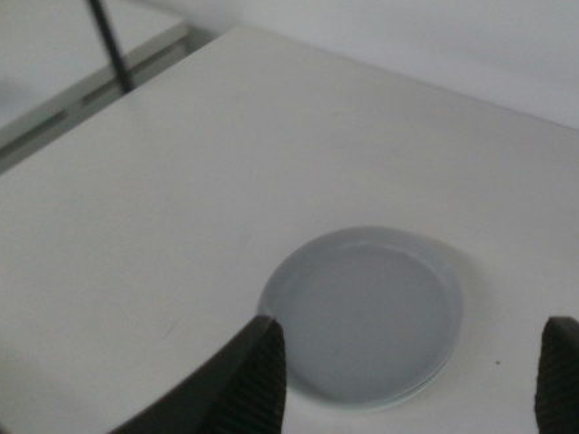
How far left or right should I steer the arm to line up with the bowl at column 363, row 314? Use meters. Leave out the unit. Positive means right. -0.024
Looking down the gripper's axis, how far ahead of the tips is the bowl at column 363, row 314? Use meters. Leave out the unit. 0.372
